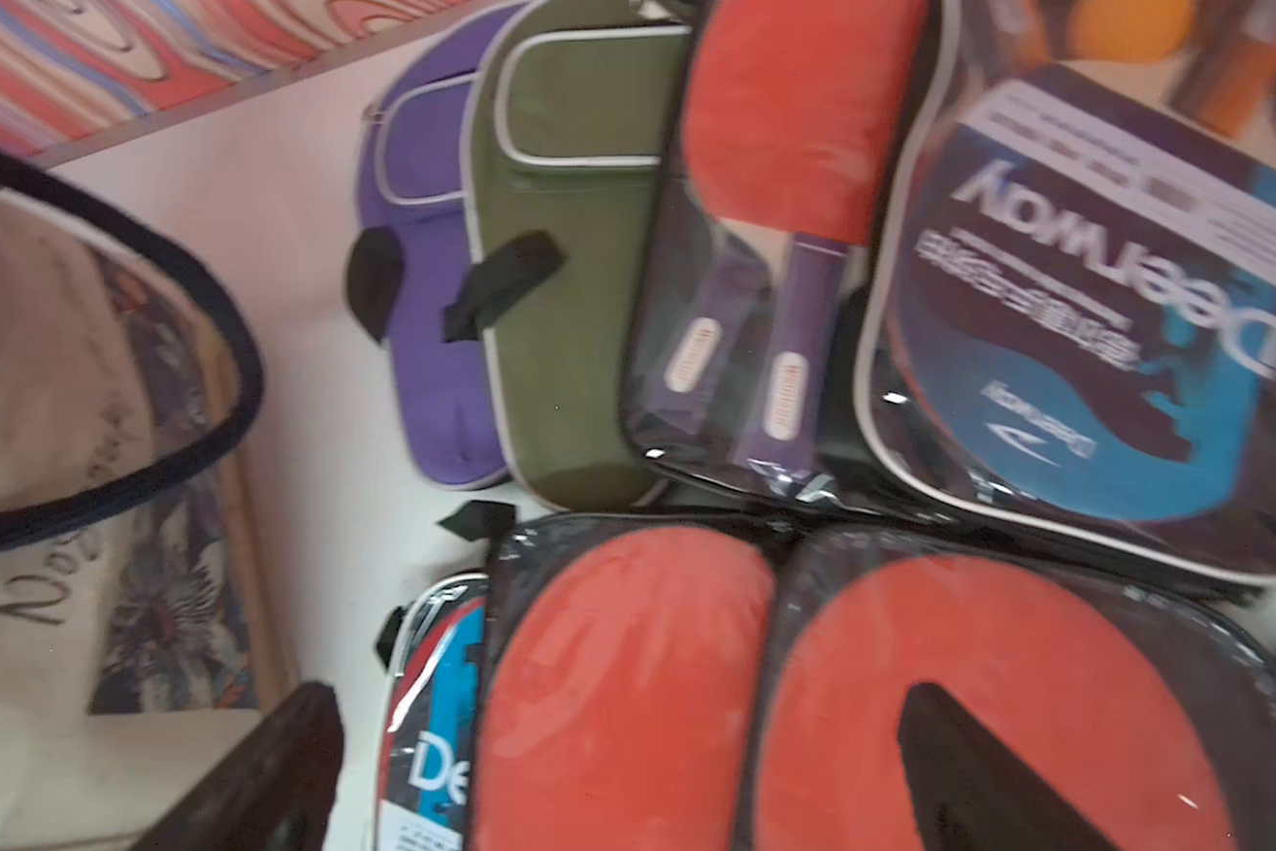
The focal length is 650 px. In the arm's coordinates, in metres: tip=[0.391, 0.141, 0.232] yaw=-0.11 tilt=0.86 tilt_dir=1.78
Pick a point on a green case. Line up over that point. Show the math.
Green case: at (572, 220)
Going straight down, the gripper lands at: (776, 647)
Gap right in the image ≈ -0.093 m
Gap up in the image ≈ 0.192 m
Image right, in the arm's axes = (cos(yaw), sin(yaw)) = (cos(-0.11), sin(-0.11)) = (0.994, -0.110)
Image up, in the arm's axes = (-sin(yaw), cos(yaw)) = (0.110, 0.994)
Move = gap right * image right + gap up * image up = -0.093 * (0.994, -0.110) + 0.192 * (0.110, 0.994) = (-0.071, 0.201) m
New position = tip + move = (0.391, 0.141) + (-0.071, 0.201) = (0.320, 0.342) m
Distance to move = sqrt((-0.071)^2 + 0.201^2) = 0.213 m
Lined up already (within 0.02 m)? 0.213 >= 0.02, so no
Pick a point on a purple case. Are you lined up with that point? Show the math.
Purple case: at (421, 220)
Going straight down, the gripper lands at: (776, 647)
Gap right in the image ≈ -0.202 m
Gap up in the image ≈ 0.221 m
Image right, in the arm's axes = (cos(yaw), sin(yaw)) = (cos(-0.11), sin(-0.11)) = (0.994, -0.110)
Image up, in the arm's axes = (-sin(yaw), cos(yaw)) = (0.110, 0.994)
Move = gap right * image right + gap up * image up = -0.202 * (0.994, -0.110) + 0.221 * (0.110, 0.994) = (-0.176, 0.242) m
New position = tip + move = (0.391, 0.141) + (-0.176, 0.242) = (0.215, 0.383) m
Distance to move = sqrt((-0.176)^2 + 0.242^2) = 0.299 m
Lined up (within 0.02 m)? 0.299 >= 0.02, so no
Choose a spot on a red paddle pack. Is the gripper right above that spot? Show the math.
Red paddle pack: at (796, 172)
Going straight down, the gripper lands at: (776, 647)
Gap right in the image ≈ 0.023 m
Gap up in the image ≈ 0.188 m
Image right, in the arm's axes = (cos(yaw), sin(yaw)) = (cos(-0.11), sin(-0.11)) = (0.994, -0.110)
Image up, in the arm's axes = (-sin(yaw), cos(yaw)) = (0.110, 0.994)
Move = gap right * image right + gap up * image up = 0.023 * (0.994, -0.110) + 0.188 * (0.110, 0.994) = (0.044, 0.184) m
New position = tip + move = (0.391, 0.141) + (0.044, 0.184) = (0.435, 0.325) m
Distance to move = sqrt(0.044^2 + 0.184^2) = 0.189 m
Lined up (within 0.02 m)? 0.189 >= 0.02, so no
